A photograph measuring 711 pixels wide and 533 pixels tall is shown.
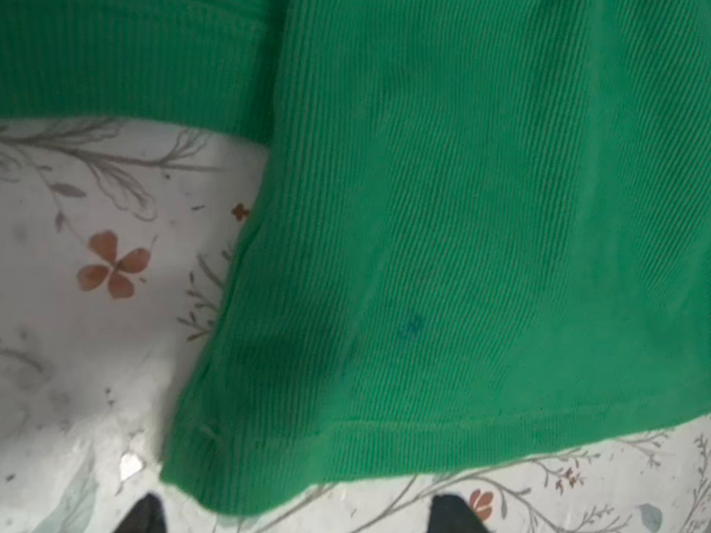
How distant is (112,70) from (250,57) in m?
0.029

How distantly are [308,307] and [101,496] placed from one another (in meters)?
0.062

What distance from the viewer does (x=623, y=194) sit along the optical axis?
0.170 metres

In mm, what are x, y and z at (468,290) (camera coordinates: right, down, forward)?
(29, 5, 141)

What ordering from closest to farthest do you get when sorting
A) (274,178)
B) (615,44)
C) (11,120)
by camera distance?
1. (11,120)
2. (274,178)
3. (615,44)

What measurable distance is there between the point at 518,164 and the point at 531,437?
90mm

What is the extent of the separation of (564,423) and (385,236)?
0.352ft

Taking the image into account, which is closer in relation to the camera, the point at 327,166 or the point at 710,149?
the point at 327,166

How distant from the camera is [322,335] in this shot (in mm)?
119

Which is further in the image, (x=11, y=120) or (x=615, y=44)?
(x=615, y=44)

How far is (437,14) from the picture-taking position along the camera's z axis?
125mm

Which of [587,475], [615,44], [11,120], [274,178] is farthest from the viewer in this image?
[587,475]

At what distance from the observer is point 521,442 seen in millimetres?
182

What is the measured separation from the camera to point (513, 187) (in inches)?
5.68

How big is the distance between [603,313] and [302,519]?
4.39 inches

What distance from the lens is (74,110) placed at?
9.4cm

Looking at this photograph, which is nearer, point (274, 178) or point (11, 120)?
point (11, 120)

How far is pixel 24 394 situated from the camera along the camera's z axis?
0.337 feet

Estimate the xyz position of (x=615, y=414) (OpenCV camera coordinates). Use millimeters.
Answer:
(96, 51, 208)

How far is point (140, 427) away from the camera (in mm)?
118

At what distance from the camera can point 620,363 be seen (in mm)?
192

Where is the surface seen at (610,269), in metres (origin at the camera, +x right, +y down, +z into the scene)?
(0.080, 0.000, 0.173)

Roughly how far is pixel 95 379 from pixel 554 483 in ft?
0.566
